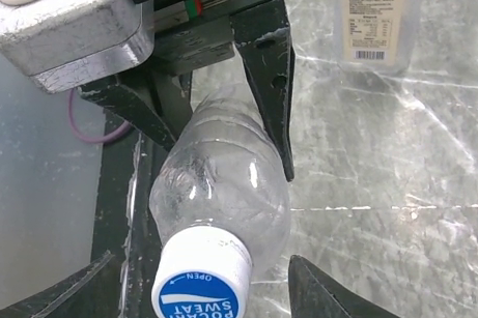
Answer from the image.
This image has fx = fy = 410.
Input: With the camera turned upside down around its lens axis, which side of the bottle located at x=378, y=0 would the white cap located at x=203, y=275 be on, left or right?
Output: right
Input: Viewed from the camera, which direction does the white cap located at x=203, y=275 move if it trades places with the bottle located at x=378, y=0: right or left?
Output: right
